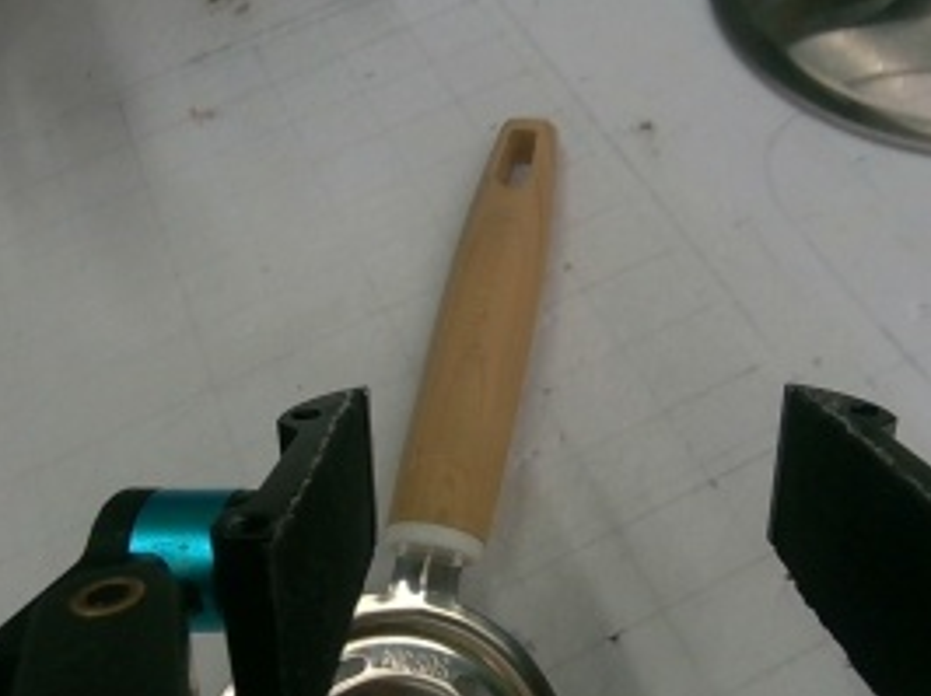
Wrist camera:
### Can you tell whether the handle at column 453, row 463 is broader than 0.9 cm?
yes

